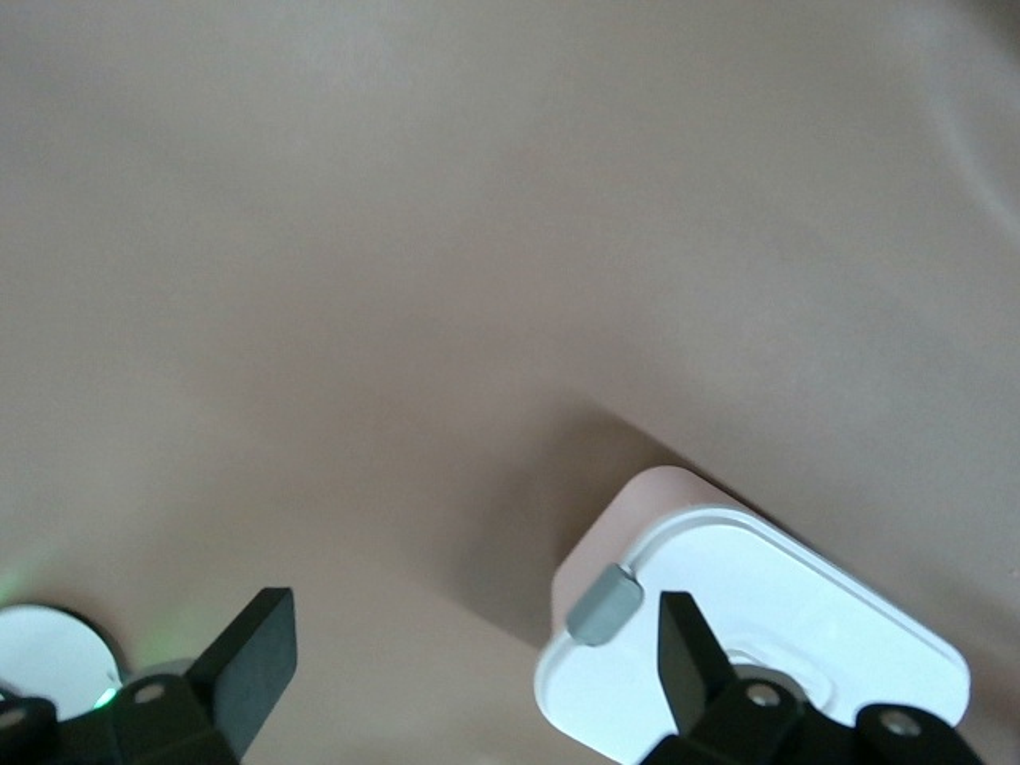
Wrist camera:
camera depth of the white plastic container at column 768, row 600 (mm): 463
